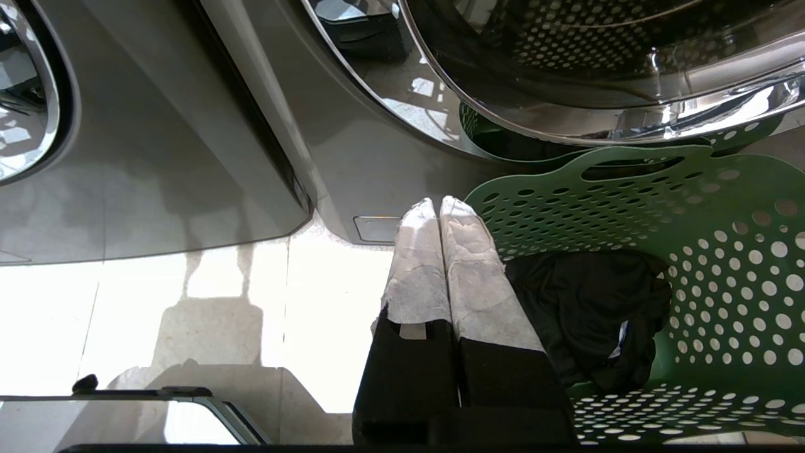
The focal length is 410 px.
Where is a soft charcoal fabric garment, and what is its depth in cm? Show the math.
Location: (585, 291)
Endpoints: (587, 252), (591, 379)
Apparent size = sqrt((591 - 587)**2 + (379 - 252)**2) = 127 px
Physical size ~ 18.8 cm
Depth = focal length * physical size / apparent size = 410 * 18.8 / 127 = 60.7 cm
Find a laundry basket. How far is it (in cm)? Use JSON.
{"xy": [708, 212], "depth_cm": 51.3}
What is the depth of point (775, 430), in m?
0.392
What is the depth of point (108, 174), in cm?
45.4
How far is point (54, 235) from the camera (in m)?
0.583
